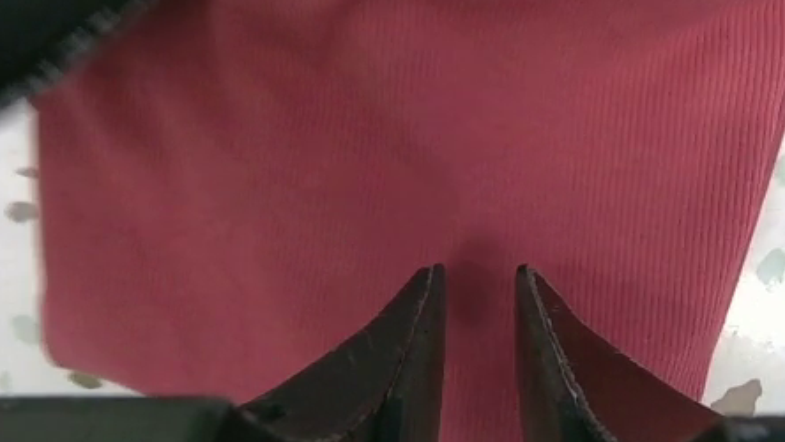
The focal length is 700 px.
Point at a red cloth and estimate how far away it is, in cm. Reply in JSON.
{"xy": [499, 36], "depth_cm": 16.1}
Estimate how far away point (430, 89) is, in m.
0.165
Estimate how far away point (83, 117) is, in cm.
18.0
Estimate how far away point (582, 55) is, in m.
0.161
